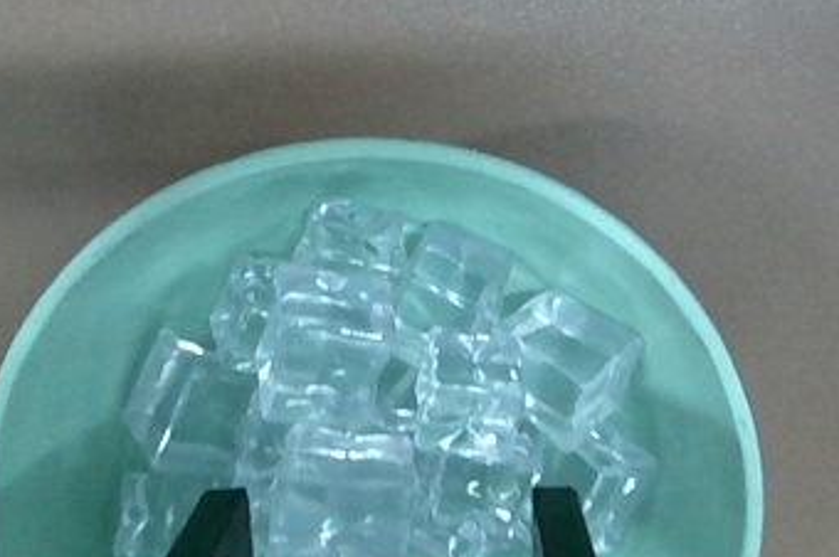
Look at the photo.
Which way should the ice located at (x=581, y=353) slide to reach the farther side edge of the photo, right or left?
left
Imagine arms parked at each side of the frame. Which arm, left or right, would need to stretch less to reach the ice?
right
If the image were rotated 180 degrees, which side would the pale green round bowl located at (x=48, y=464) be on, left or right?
right
